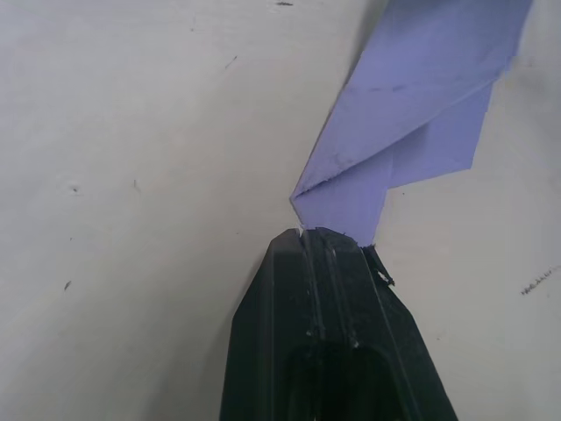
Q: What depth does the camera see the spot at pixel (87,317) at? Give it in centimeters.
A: About 8 cm from the camera.
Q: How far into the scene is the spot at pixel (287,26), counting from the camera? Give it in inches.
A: The depth is 6 in.
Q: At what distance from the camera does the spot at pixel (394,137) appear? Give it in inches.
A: Depth: 5 in.
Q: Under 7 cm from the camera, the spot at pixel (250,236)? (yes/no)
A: no
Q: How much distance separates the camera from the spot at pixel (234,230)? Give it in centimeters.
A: About 10 cm.
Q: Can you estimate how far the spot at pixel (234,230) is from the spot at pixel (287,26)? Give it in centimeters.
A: ~9 cm
